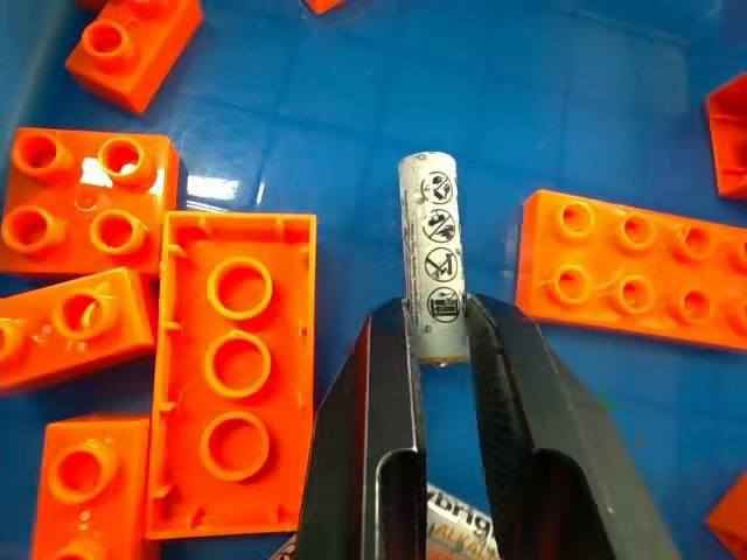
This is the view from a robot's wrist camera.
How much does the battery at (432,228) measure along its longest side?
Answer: 5.0 cm
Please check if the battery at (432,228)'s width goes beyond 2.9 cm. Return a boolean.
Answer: False
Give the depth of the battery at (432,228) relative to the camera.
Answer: 10.6 cm
